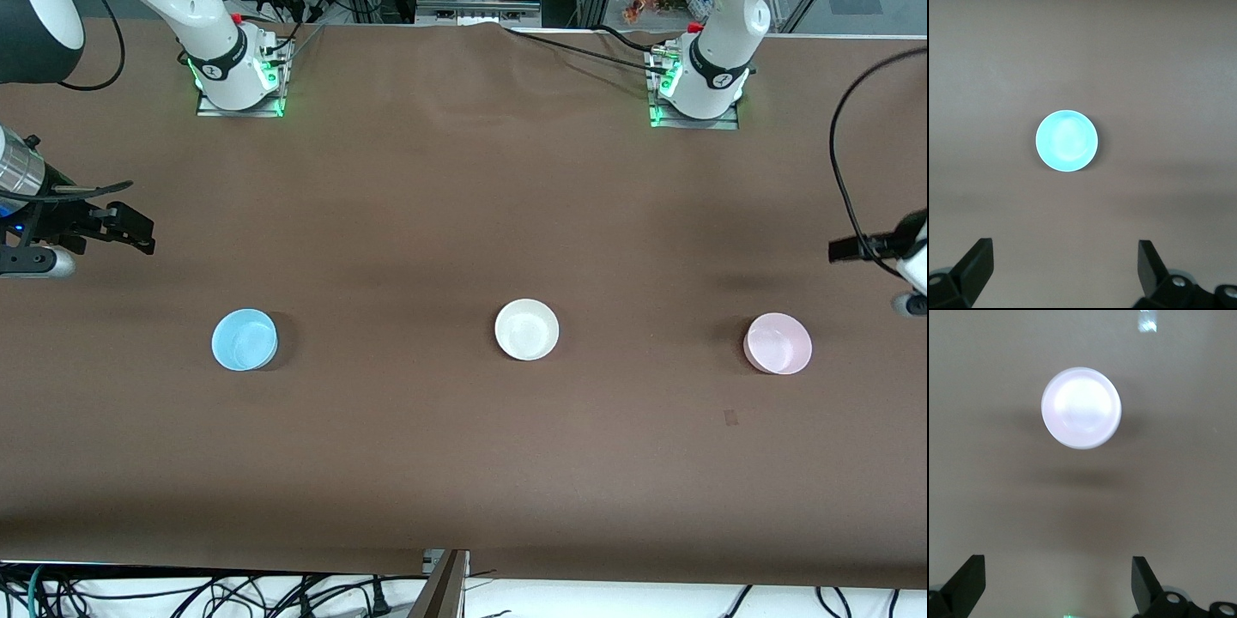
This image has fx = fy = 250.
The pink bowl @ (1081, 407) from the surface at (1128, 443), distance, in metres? Approximately 0.103 m.
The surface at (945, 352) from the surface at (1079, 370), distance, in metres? Approximately 0.223 m.
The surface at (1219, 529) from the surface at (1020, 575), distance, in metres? Approximately 0.434 m.
